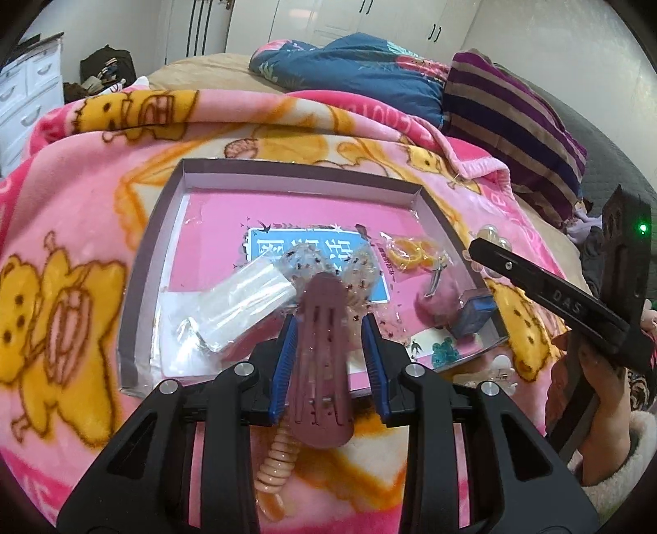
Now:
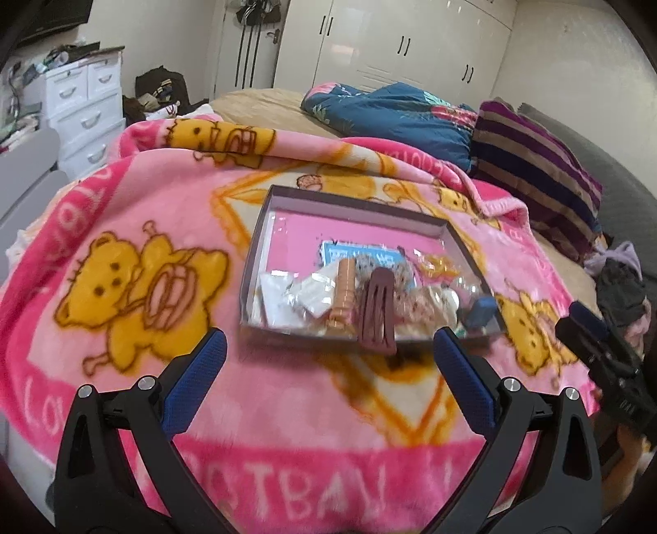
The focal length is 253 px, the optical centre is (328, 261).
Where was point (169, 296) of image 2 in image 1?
[64, 336]
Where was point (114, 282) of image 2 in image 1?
[19, 322]
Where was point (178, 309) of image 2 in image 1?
[72, 354]
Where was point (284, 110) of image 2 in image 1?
[230, 72]
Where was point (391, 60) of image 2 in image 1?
[352, 18]
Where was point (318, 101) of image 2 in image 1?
[265, 58]
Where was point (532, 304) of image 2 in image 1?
hidden
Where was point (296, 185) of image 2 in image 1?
[222, 154]
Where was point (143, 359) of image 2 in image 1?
[55, 421]
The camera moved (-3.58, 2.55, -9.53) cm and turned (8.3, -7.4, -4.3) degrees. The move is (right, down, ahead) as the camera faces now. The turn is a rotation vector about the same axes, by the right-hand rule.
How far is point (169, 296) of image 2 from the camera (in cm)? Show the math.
Same point in image 1: (64, 336)
Lens distortion: too large to triangulate
Estimated depth: about 22.2 cm
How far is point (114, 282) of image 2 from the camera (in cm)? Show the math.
Same point in image 1: (19, 322)
Lens distortion: too large to triangulate
Estimated depth: about 20.9 cm
